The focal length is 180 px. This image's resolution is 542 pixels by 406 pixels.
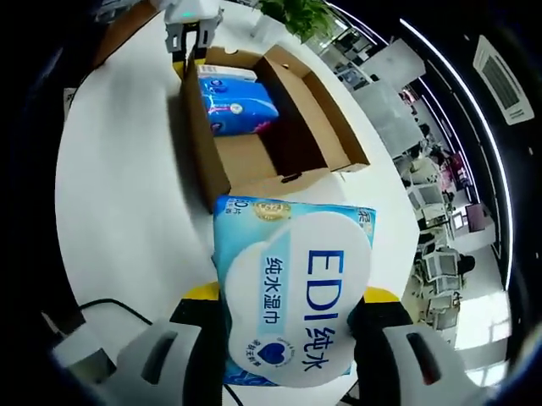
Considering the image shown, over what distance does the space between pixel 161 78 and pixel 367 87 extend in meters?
1.090

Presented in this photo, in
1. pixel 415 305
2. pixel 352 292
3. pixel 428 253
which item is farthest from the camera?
pixel 415 305

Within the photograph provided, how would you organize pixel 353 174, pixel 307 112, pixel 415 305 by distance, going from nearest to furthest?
pixel 307 112, pixel 353 174, pixel 415 305

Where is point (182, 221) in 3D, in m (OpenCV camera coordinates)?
(-0.125, 0.019, 0.200)

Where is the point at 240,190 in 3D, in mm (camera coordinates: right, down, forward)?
(-40, -15, 171)

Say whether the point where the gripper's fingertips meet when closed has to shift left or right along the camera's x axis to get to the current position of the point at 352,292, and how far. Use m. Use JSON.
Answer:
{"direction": "right", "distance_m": 0.023}

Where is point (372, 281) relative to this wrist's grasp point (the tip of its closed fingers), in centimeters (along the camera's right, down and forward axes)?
(21.6, 13.4, 25.4)

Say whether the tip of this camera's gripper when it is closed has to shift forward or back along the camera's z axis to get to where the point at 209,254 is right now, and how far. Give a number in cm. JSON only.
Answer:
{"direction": "forward", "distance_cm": 8.0}

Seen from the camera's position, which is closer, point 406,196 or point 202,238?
point 202,238

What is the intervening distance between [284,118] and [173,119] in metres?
0.189

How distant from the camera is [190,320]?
2.39 inches

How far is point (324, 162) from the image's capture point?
0.818 ft

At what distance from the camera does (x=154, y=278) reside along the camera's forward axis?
15.7cm

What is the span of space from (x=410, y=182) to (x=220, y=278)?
244.2cm

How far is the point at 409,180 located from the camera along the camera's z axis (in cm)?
185.8

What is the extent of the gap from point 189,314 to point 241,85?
316mm

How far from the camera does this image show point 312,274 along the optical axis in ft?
0.243

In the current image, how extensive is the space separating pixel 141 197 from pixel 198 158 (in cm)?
9.3

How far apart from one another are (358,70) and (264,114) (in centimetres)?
358.5

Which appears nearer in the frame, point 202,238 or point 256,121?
point 202,238

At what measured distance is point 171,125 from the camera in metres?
0.223

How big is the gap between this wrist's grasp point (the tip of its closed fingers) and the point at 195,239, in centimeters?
14.2

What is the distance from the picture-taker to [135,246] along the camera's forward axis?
0.155m

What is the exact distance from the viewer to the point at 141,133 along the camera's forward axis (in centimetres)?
19.0

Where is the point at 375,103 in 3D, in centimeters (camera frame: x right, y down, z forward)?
(56.2, -61.5, 83.9)

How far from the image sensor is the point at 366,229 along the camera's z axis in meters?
0.082

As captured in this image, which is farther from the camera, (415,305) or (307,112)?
(415,305)
